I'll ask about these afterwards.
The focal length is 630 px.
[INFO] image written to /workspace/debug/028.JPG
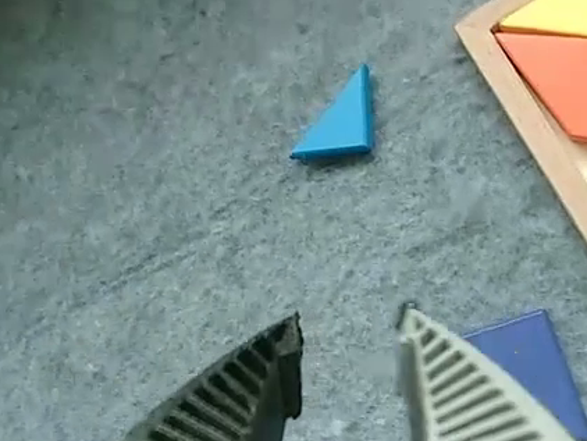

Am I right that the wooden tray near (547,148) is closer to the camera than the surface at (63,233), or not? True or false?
True.

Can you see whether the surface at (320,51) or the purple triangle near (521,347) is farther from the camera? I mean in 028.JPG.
I think the surface at (320,51).

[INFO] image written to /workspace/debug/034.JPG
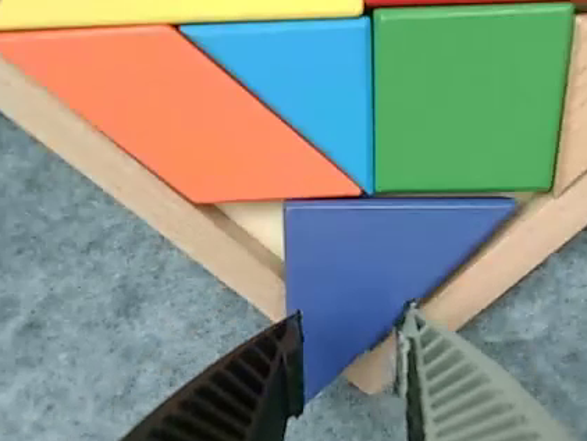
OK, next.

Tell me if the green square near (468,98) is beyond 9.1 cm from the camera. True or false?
True.

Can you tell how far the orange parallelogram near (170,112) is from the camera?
Somewhere near 12.2 cm.

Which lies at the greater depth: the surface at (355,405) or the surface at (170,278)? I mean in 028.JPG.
Farther: the surface at (170,278)

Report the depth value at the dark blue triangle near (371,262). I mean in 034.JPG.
13.1 cm or so.

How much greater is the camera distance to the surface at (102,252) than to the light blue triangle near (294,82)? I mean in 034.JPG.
The surface at (102,252) sits 2.9 cm further back.

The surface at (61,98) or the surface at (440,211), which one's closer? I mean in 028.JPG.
The surface at (440,211), by the look of it.

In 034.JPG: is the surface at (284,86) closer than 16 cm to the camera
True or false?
True.

